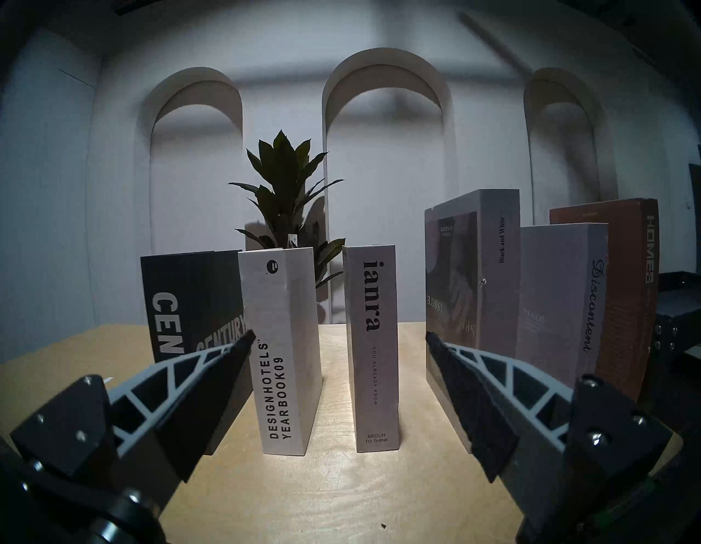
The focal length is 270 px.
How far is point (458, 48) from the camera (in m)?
1.460
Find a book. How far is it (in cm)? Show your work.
Pixel: (368, 265)
Opposite edges: (347, 349), (397, 347)
Span in pixels = √((397 − 347)² + (349 − 347)²) = 50 px
Real span ≈ 5.0 cm
Distance = focal length × real span ÷ span in pixels = 270 × 5.0 ÷ 50 = 27.0 cm
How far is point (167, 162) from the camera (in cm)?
174.1
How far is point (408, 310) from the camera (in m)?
1.804
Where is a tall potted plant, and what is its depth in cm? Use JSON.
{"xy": [286, 167], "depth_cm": 125.9}
